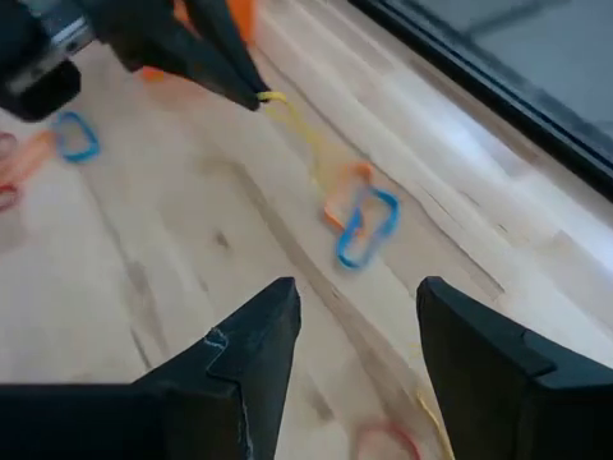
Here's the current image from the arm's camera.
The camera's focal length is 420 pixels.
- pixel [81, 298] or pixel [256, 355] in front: pixel [256, 355]
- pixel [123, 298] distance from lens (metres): 0.302
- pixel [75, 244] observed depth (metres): 0.330
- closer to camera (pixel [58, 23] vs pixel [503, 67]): pixel [58, 23]
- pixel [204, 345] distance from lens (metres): 0.069
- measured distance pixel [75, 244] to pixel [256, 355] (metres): 0.315
